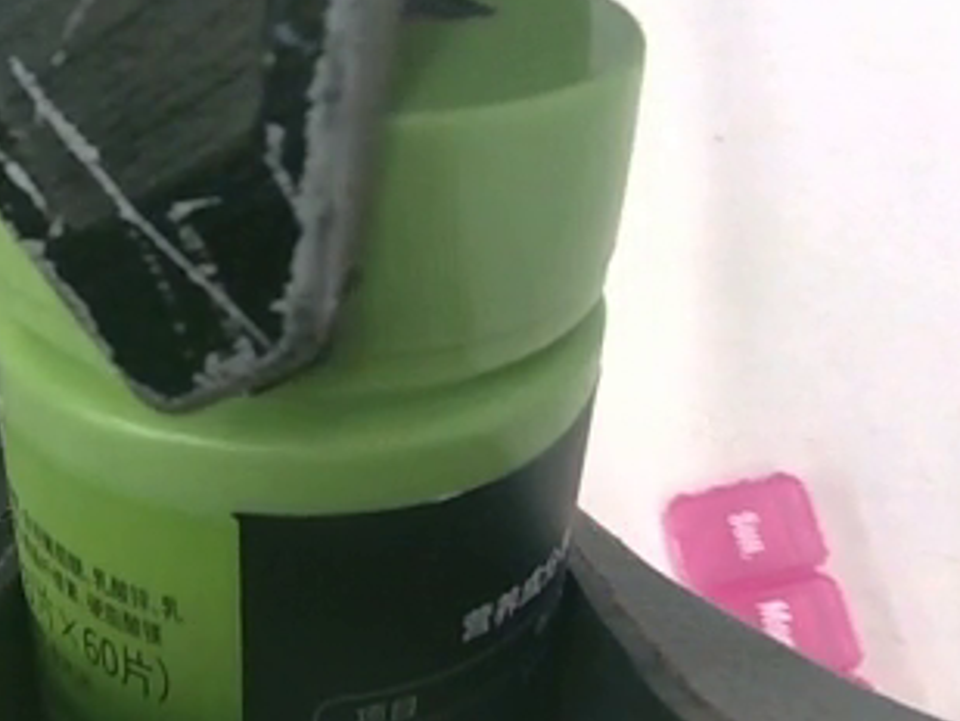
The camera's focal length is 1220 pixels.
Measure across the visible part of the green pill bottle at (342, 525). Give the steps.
Physical size ≈ 4.7 cm
Edges: (7, 476), (563, 558)
Size in the image = √((563 - 7)² + (558 - 476)²) = 562 px
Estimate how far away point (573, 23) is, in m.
0.09
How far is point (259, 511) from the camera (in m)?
0.09
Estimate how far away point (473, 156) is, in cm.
7.4
